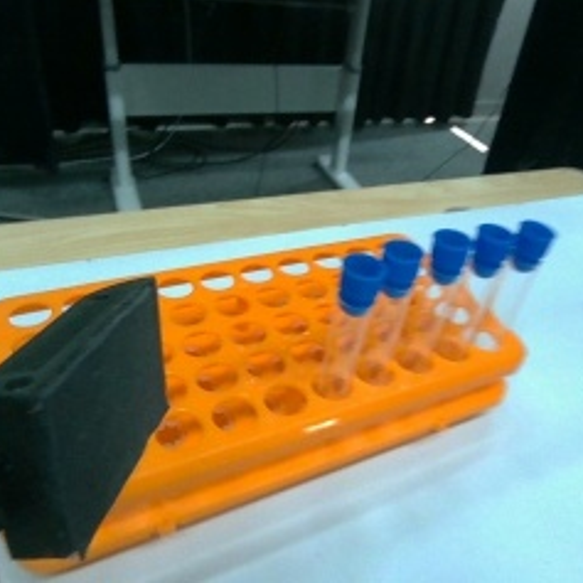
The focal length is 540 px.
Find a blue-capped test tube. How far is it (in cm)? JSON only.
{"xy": [362, 276], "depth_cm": 21.5}
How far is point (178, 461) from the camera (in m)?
0.199
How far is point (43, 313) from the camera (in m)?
0.269
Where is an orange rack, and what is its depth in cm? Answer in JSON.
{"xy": [249, 436], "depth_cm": 21.1}
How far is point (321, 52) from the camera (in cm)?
212.6
